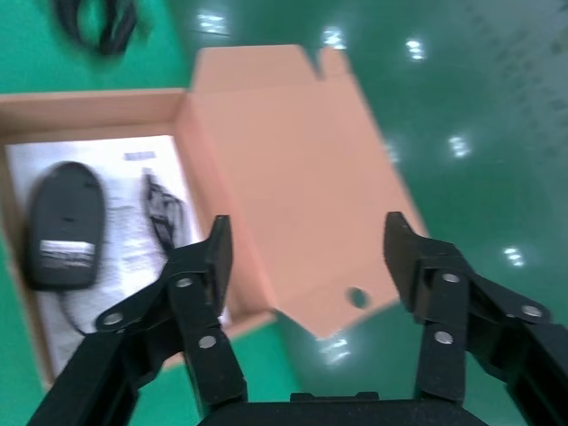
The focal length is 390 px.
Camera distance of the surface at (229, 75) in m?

Approx. 0.414 m.

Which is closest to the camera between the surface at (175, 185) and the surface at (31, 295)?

The surface at (31, 295).

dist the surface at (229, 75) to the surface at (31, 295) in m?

Approx. 0.275 m.

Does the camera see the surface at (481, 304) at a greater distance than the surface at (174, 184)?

No.

